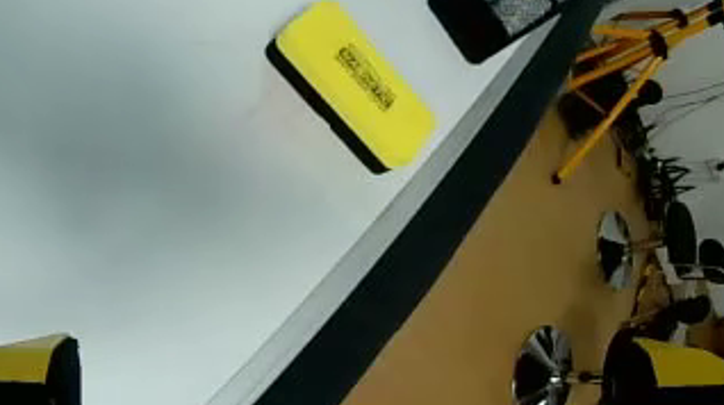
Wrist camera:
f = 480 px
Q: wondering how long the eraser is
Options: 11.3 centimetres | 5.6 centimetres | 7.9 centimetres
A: 11.3 centimetres
